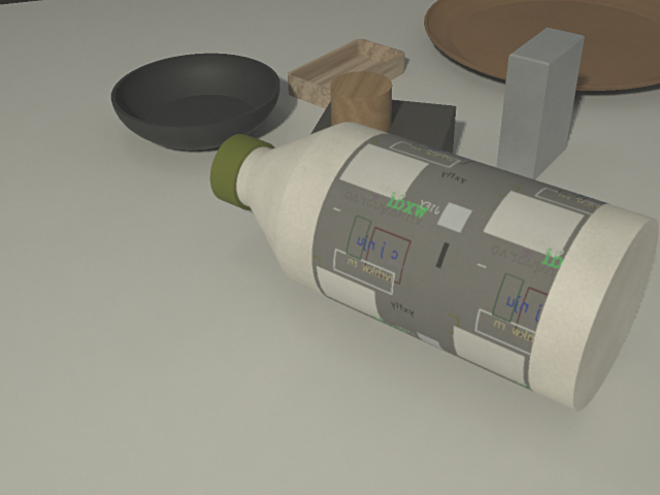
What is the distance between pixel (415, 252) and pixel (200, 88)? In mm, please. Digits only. 246
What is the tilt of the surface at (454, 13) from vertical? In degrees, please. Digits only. 67
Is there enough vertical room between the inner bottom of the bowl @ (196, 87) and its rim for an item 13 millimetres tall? yes
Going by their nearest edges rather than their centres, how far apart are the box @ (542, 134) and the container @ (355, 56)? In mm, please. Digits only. 102
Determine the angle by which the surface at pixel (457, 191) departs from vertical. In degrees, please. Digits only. 74
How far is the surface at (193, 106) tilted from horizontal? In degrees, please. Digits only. 0
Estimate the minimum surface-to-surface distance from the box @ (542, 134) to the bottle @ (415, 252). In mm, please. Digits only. 77
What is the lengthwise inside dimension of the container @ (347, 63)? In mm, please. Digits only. 66
